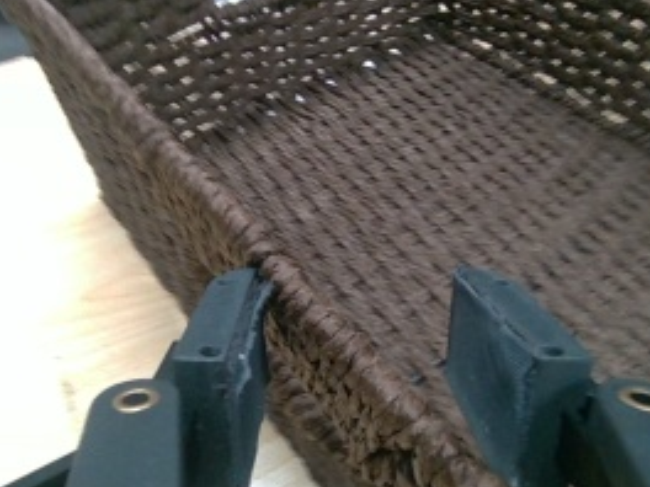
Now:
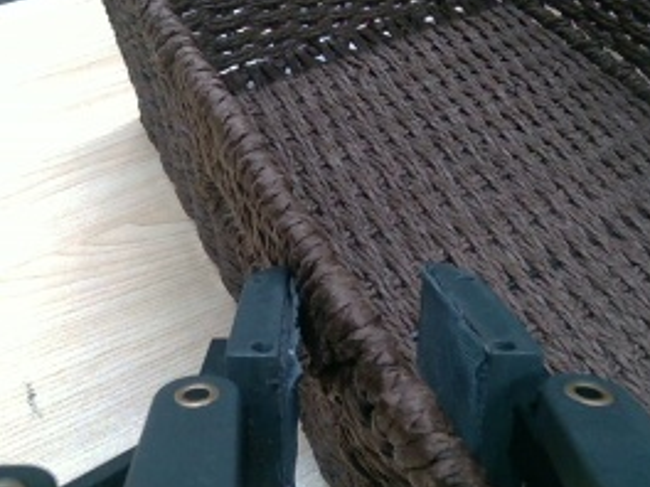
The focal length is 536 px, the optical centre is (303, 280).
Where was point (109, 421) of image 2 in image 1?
hidden
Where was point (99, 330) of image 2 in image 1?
hidden
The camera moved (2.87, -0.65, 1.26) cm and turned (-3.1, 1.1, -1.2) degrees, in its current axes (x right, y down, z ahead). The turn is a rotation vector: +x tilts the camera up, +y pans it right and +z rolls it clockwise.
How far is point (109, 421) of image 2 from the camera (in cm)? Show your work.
Same point in image 1: hidden, so can't triangulate
Estimated depth ≈ 19.6 cm
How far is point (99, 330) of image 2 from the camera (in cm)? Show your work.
Same point in image 1: hidden, so can't triangulate
Estimated depth ≈ 21.9 cm
